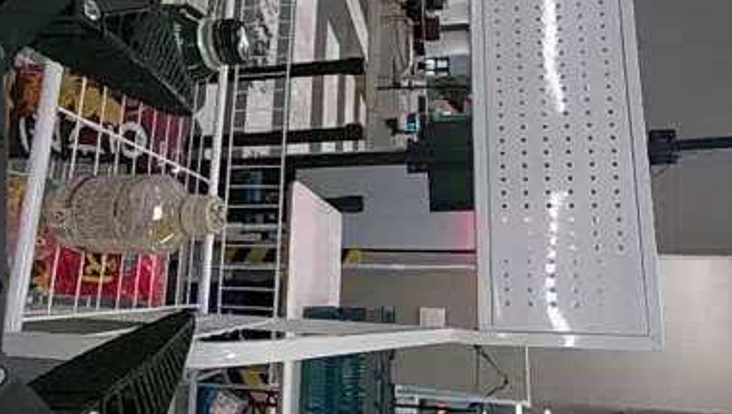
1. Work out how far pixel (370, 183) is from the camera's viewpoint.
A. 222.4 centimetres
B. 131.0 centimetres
A.
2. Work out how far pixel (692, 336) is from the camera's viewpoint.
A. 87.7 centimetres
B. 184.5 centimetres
B.
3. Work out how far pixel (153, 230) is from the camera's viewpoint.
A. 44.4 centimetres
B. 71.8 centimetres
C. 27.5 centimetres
C.
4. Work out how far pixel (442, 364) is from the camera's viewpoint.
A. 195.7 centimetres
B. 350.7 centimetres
A.
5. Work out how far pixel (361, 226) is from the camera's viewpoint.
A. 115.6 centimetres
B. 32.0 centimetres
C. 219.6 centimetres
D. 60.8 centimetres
C.
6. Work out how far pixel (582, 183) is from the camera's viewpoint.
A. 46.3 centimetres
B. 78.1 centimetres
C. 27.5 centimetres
A.
